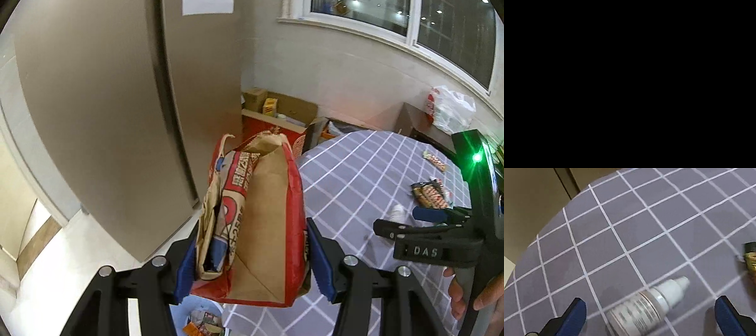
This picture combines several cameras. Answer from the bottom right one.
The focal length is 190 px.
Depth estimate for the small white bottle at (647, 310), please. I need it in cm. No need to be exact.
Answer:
Depth: 11 cm.
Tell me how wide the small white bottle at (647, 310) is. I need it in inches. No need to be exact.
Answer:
Something like 1 in.
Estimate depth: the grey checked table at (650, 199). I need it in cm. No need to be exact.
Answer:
Roughly 17 cm from the viewpoint.
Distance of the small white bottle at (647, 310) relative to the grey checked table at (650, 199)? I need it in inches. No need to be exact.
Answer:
About 4 in apart.
